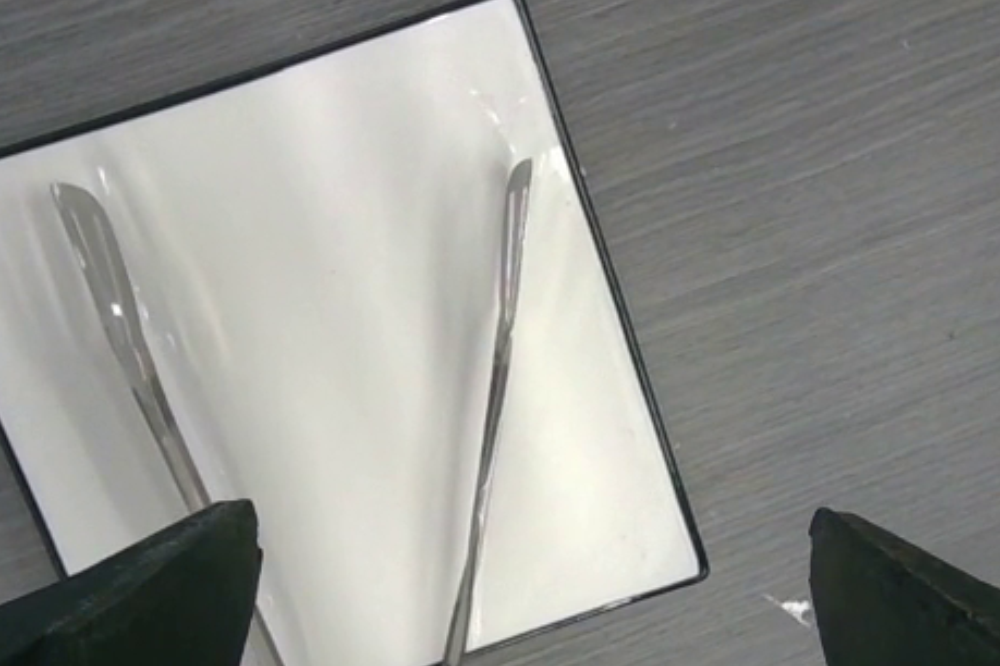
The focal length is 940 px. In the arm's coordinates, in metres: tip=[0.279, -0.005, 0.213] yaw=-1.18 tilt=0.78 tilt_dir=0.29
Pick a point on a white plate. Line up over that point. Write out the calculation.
White plate: pixel (299, 188)
Spot straight below the gripper: (486, 410)
Offset right in the picture ≈ -0.063 m
Offset up in the picture ≈ 0.077 m
Picture right, in the arm's axes = (cos(yaw), sin(yaw)) = (cos(-1.18), sin(-1.18)) = (0.381, -0.925)
Picture up, in the arm's axes = (-sin(yaw), cos(yaw)) = (0.925, 0.381)
Move = offset right × picture right + offset up × picture up = -0.063 × (0.381, -0.925) + 0.077 × (0.925, 0.381) = (0.047, 0.088) m
New position = tip + move = (0.279, -0.005) + (0.047, 0.088) = (0.326, 0.083) m
Distance to move = √(0.047² + 0.088²) = 0.100 m
Lined up before the move (within 0.02 m)? 0.100 ≥ 0.02, so no
